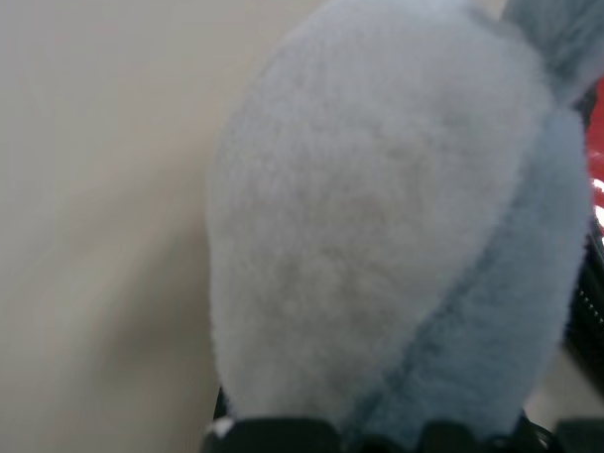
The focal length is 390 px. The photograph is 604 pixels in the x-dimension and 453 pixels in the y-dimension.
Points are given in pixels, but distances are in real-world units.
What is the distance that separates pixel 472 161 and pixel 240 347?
2.45 inches

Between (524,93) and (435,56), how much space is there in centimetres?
1.8

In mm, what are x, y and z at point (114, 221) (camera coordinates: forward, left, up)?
(167, 79, 2)

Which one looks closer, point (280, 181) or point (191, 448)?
point (280, 181)

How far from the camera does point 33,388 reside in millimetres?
146

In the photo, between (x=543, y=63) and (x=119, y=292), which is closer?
(x=543, y=63)

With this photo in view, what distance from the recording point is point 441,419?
65 millimetres

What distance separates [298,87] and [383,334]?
5.6cm

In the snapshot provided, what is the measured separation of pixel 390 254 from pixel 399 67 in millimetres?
37

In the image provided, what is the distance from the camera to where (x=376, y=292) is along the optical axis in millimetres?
72

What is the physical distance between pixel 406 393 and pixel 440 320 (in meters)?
0.014

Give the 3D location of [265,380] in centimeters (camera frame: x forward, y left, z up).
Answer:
(8.2, 0.8, -3.2)

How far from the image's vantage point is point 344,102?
0.081 meters

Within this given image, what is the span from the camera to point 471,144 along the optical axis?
0.229 feet

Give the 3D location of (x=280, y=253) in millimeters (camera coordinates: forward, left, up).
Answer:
(82, 4, -6)

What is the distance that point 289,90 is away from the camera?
0.090 meters

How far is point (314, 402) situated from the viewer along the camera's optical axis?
0.077 meters

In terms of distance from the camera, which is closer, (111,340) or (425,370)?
(425,370)

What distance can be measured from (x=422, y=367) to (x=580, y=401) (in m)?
0.110

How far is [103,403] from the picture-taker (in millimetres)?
143

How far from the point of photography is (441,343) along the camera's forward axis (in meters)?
0.068
